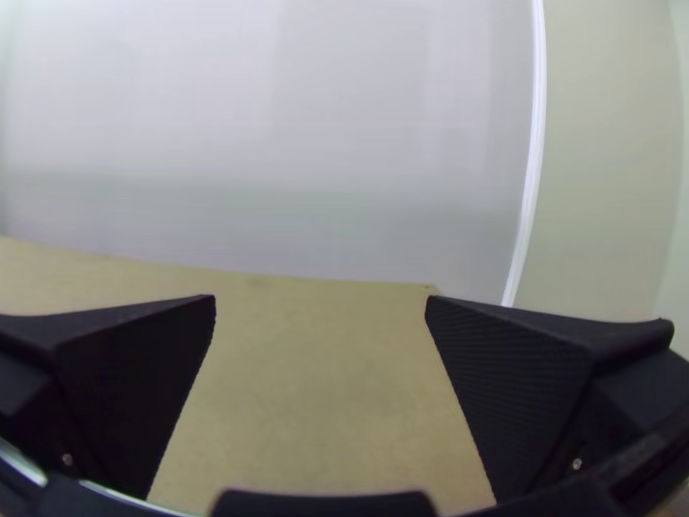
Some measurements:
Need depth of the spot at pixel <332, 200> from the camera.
Estimated at 0.620 m.
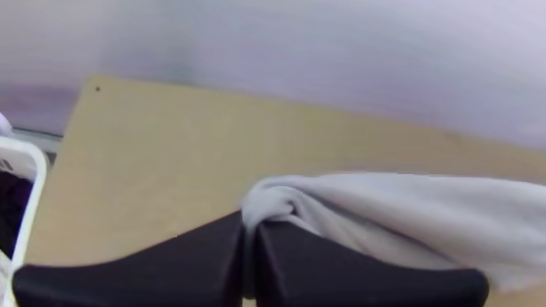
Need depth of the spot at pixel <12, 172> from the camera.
Estimated at 0.446 m.
